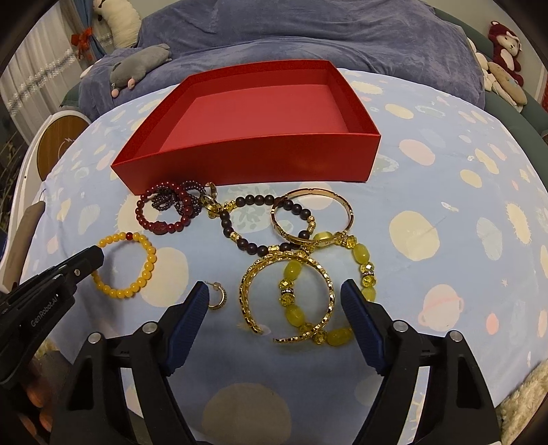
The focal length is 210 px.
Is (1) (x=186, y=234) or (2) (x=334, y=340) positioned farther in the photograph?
(1) (x=186, y=234)

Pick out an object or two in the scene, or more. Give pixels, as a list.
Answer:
- gold cuff bangle (327, 278)
- yellow-green bead bracelet (363, 260)
- yellow bead bracelet (147, 264)
- brown bead bracelet (244, 242)
- dark red bead bracelet (161, 219)
- small gold hoop earring (218, 298)

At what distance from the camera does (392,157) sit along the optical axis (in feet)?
0.609

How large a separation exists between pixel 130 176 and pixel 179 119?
0.508 feet

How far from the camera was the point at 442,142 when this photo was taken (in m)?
0.199

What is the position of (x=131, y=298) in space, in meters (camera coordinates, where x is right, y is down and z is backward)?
(-0.115, 0.054, -0.136)

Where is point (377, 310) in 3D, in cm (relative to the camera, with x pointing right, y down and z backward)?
(4.6, 3.6, -8.3)

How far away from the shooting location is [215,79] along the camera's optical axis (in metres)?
0.285

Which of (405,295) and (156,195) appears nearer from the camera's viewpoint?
(405,295)

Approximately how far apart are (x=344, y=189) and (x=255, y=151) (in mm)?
79

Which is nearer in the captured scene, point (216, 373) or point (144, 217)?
point (216, 373)

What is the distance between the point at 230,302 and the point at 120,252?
12.1cm

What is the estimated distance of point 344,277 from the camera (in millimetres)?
132

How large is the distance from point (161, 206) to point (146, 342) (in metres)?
0.148

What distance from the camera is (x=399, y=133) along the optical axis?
0.209 meters

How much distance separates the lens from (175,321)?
0.254 feet

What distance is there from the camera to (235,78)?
0.284m

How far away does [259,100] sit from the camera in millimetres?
271
